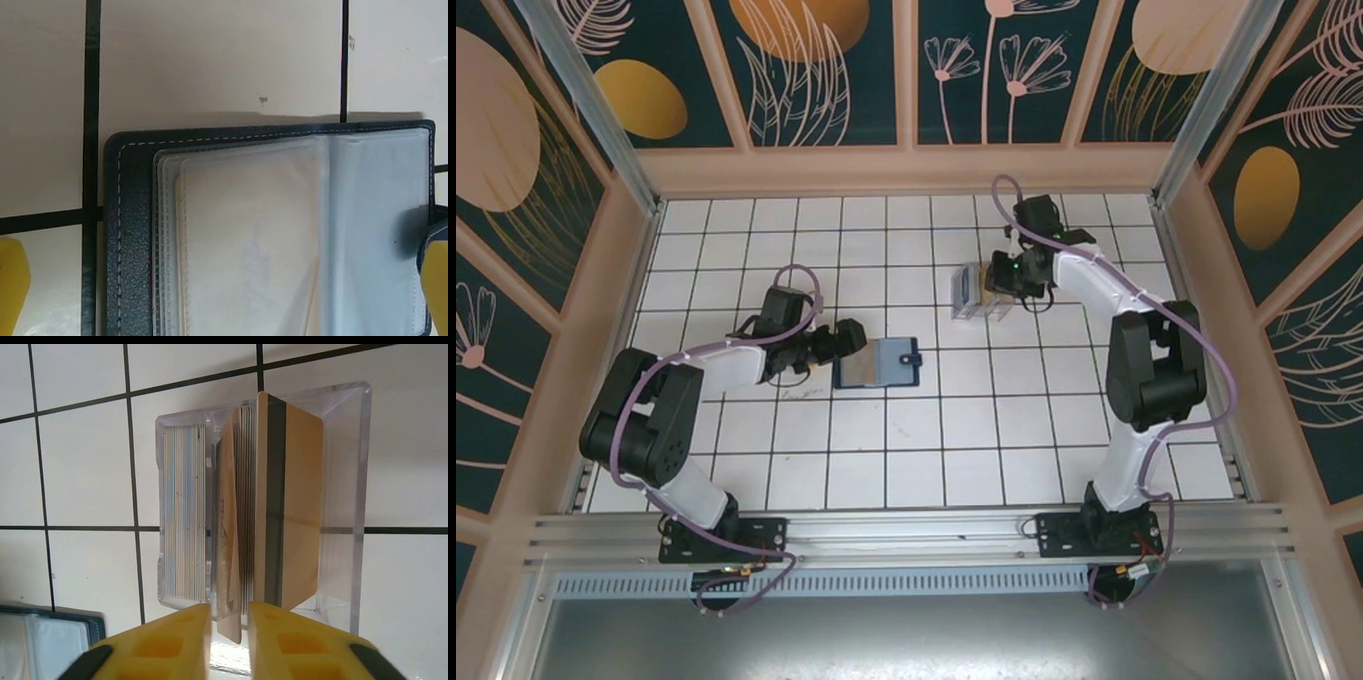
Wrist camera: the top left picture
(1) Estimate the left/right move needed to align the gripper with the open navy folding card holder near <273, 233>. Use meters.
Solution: right: 0.015 m
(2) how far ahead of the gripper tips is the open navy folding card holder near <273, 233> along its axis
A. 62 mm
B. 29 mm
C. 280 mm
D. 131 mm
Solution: B.
